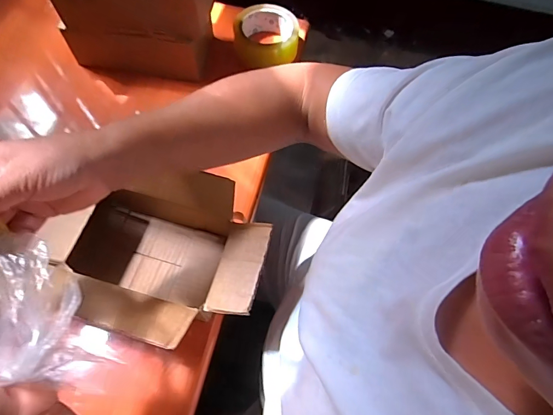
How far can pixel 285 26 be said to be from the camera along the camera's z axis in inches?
25.52

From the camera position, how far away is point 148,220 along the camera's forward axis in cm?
51.2

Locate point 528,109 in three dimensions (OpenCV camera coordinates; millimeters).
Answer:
(146, -57, 219)

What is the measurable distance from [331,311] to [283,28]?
530 mm

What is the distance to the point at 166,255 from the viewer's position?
0.49 metres

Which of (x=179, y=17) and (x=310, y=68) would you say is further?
(x=179, y=17)

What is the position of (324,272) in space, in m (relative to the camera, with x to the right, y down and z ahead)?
(0.040, 0.054, 0.317)

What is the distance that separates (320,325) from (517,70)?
0.22 m

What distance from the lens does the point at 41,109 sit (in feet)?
2.03

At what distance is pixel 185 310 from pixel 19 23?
0.65m

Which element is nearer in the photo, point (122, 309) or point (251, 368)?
point (122, 309)

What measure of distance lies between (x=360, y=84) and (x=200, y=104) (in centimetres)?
14.4

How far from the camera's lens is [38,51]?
649 mm

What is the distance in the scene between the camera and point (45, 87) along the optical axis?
0.63 metres

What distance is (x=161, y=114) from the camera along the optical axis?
0.33 metres

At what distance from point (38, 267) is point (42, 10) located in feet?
2.03

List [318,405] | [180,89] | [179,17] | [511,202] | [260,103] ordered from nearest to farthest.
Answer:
[511,202]
[318,405]
[260,103]
[179,17]
[180,89]

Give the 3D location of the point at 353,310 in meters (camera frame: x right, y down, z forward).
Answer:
(0.058, 0.077, 0.282)

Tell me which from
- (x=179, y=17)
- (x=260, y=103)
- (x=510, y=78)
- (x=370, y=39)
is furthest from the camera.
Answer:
(x=370, y=39)

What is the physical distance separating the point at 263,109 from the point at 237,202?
0.20 meters

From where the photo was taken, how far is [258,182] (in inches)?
21.20

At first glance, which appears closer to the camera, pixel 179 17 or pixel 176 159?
pixel 176 159

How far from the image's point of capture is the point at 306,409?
274 millimetres
